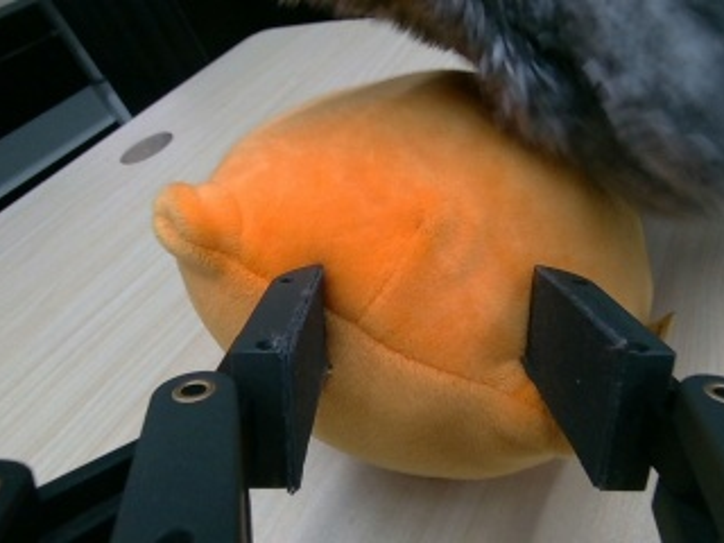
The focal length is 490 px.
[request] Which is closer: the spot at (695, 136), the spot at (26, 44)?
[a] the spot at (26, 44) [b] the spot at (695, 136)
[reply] b
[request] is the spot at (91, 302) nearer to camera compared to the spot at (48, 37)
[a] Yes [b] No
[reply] a
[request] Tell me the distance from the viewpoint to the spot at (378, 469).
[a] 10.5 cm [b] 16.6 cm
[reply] b
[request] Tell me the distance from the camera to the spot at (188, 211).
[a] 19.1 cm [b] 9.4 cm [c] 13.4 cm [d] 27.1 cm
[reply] b
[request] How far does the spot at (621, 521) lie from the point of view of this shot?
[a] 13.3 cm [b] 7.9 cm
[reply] a
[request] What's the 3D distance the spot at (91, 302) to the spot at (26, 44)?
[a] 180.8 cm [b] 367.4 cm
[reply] a
